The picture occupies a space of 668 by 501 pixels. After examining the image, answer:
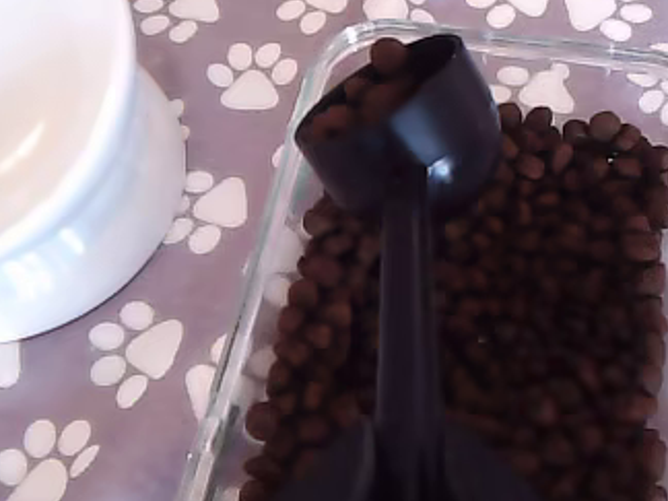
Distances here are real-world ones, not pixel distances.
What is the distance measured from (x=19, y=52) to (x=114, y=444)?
0.125m

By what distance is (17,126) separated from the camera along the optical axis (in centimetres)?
29.6

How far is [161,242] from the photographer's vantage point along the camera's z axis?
12.51 inches

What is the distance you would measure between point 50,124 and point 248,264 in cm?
7.4

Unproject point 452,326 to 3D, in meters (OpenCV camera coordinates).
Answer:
(0.032, 0.021, 0.250)

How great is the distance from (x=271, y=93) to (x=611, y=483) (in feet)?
0.611

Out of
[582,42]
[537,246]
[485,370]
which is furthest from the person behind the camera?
[582,42]

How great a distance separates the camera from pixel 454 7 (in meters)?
0.348

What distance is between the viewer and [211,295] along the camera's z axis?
1.000 ft

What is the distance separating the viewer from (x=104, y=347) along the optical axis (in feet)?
0.988

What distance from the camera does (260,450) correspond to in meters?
0.238

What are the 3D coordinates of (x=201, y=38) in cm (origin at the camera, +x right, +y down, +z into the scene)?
(-5.0, -8.0, 35.5)

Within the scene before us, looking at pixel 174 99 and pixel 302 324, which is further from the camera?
pixel 174 99

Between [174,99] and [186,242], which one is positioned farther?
[174,99]

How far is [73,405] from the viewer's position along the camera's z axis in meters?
0.295

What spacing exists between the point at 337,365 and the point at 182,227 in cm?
10.0

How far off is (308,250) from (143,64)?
130mm

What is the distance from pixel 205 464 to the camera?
0.228m

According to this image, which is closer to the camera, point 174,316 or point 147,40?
point 174,316

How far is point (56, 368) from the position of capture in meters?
0.301

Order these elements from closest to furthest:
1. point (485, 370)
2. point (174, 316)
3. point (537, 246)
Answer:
point (485, 370) → point (537, 246) → point (174, 316)

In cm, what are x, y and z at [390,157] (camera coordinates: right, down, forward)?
(1.2, -1.9, 19.5)

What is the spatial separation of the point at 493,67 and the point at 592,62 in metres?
0.035
